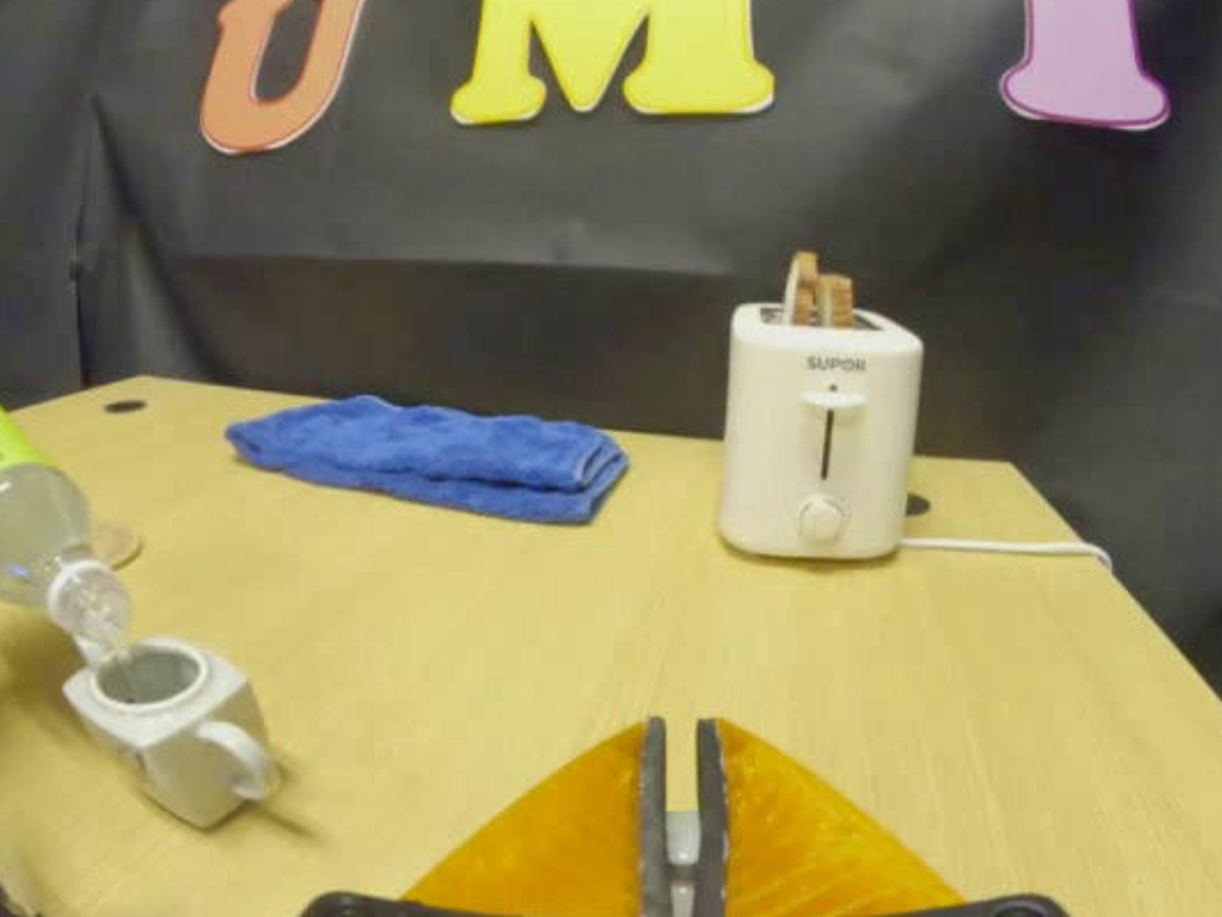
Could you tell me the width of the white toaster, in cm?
I'd put it at 12.4 centimetres.

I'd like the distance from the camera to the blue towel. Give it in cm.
Approximately 57.1 centimetres.

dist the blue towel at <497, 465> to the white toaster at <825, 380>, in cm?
I get 27.8 centimetres.

